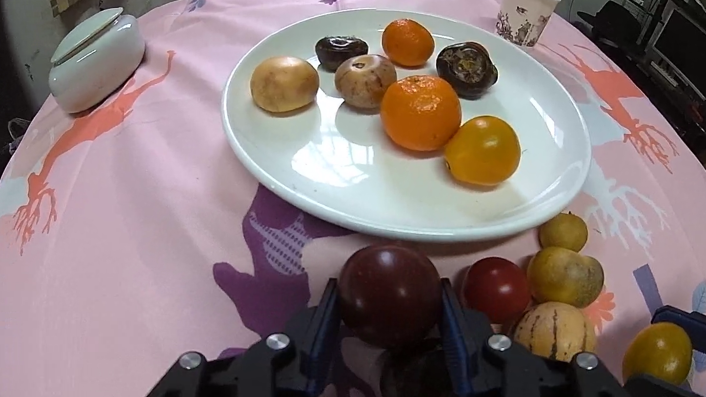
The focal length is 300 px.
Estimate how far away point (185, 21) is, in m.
0.279
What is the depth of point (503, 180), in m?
0.154
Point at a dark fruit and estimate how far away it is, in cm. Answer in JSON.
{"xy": [388, 286], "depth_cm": 10.0}
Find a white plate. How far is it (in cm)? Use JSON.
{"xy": [329, 158], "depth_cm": 17.0}
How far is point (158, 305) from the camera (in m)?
0.114
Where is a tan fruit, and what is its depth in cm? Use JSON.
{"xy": [554, 329], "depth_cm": 9.8}
